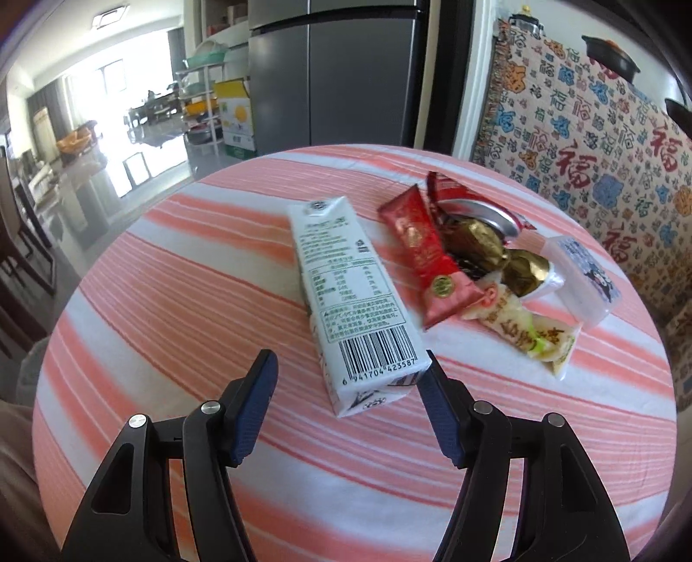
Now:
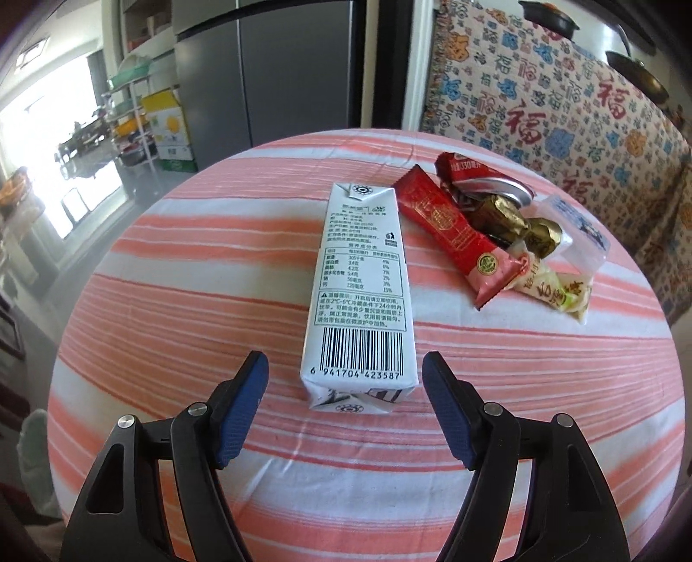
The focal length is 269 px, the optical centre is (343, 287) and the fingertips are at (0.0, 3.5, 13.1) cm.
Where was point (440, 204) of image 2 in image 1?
[418, 222]
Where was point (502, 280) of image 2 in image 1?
[457, 306]
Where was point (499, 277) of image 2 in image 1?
[453, 302]
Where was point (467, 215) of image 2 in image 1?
[448, 237]
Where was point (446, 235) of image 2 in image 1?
[414, 252]
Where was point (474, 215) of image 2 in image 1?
[452, 238]
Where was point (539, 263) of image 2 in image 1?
[509, 298]
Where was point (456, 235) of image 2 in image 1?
[421, 253]
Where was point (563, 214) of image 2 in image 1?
[571, 255]
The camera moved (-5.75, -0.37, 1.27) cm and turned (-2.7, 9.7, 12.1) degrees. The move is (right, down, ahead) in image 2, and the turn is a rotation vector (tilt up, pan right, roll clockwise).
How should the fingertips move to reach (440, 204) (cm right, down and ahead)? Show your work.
Match in image 1: (418, 222)
Lens distortion: small
Corrected for the turn = (418, 222) rotated by (2.7, -9.7, -12.1) degrees = (355, 201)
Shift in x = 355 - 440 = -85 px
Pixels from centre = 355 - 343 = 12 px
Depth = (focal length * move right - pixels from centre * move ahead) / shift = (269 * (-5.75) - 12 * 1.27) / (-85) = (-1546.75 - 15.24) / (-85) = -1561.99 / (-85) = 18.4 cm
Right of the camera: about 7.2 cm
Down from the camera: about -6.1 cm
From the fingertips = (right, down, depth) - fingertips = (7.2, -6.1, 18.4) - (0.0, 3.5, 13.1) = (7.2, -9.6, 5.3) cm
Is that point where the fingertips would close? no
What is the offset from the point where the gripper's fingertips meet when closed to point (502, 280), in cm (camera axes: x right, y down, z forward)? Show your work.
Match in image 1: (457, 306)
Lens distortion: too large to triangulate
Depth: about 14.7 cm
Right of the camera: about 10.0 cm
Down from the camera: about -0.4 cm
From the fingertips = (right, down, depth) - fingertips = (10.0, -0.4, 14.7) - (0.0, 3.5, 13.1) = (10.0, -3.9, 1.6) cm
Is that point where the fingertips would close? no
